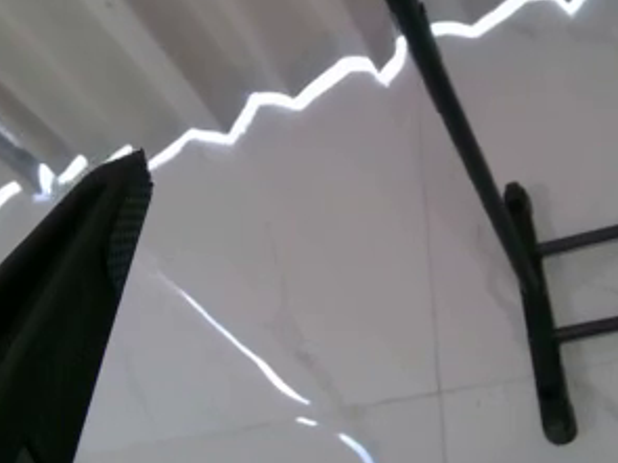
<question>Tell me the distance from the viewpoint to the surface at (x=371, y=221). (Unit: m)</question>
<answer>Approximately 1.19 m</answer>
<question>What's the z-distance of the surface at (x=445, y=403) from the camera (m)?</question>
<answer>Approximately 0.95 m</answer>
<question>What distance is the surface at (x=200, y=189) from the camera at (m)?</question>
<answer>Approximately 1.43 m</answer>
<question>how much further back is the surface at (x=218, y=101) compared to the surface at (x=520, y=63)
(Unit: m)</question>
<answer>Approximately 0.24 m</answer>
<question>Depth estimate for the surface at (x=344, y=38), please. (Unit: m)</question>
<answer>Approximately 1.38 m</answer>
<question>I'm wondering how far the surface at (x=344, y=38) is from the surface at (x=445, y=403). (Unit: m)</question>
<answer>Approximately 0.77 m</answer>
